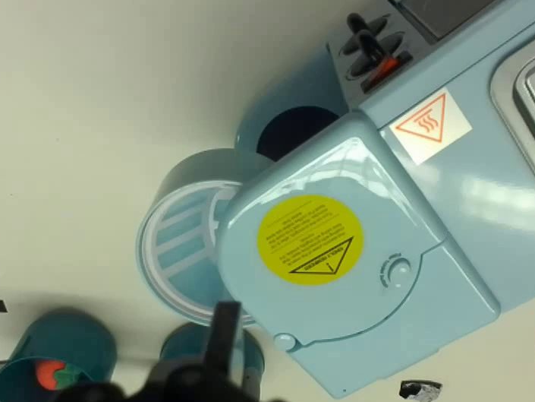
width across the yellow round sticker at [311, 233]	6.4 cm
